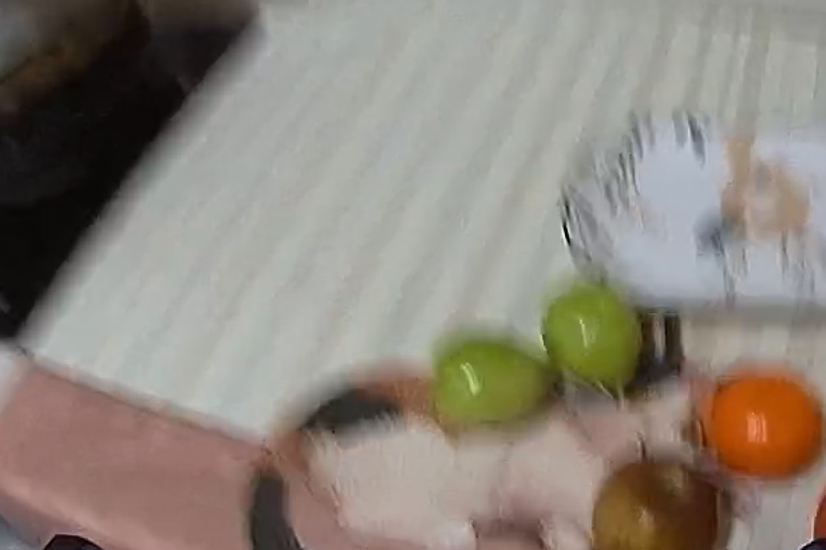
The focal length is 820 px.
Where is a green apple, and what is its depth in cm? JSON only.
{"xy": [593, 331], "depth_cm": 43.1}
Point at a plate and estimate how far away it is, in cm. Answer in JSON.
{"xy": [691, 210], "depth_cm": 52.2}
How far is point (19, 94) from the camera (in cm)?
56.0
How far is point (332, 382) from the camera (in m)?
0.492
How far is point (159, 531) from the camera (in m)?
0.442
